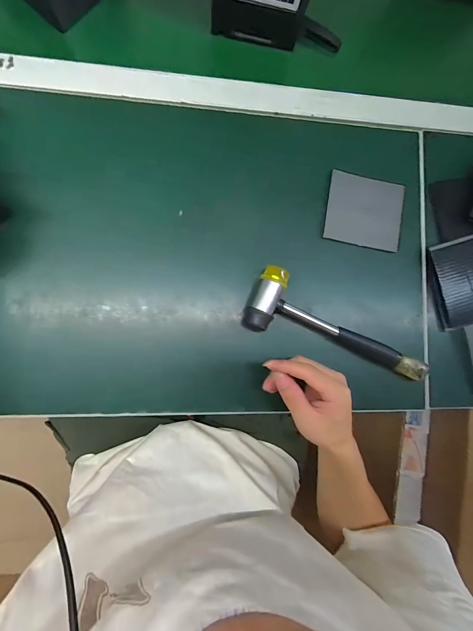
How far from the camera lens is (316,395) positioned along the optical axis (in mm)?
329

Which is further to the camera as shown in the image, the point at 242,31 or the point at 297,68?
the point at 297,68

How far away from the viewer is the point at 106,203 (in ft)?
1.415

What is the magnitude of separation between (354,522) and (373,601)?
0.415 ft

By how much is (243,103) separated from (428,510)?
1212 mm

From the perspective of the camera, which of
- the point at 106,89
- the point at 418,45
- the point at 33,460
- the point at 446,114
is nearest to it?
the point at 106,89

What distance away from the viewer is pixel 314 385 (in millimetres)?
321

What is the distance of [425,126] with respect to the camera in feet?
1.431

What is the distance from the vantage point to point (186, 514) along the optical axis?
0.436 metres

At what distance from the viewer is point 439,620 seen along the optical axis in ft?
0.870

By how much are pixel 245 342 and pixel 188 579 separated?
25.4 cm

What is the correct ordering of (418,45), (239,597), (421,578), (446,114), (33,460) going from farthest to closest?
(33,460) > (418,45) > (446,114) > (421,578) > (239,597)

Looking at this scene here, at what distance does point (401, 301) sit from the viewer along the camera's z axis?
16.72 inches

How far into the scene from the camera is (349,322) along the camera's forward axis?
41.3 centimetres

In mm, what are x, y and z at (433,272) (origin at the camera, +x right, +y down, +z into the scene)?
(264, -58, 410)

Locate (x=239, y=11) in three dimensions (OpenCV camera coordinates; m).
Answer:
(0.004, -0.382, 0.384)

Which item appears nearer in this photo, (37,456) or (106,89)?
(106,89)

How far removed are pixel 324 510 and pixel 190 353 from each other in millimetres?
297

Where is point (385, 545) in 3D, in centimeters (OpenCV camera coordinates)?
(18.1, 27.9, 37.2)

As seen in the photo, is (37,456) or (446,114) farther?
(37,456)

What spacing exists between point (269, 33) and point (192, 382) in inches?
19.20

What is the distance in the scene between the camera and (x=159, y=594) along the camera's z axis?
0.883 feet

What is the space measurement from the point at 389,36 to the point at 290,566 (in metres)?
0.833
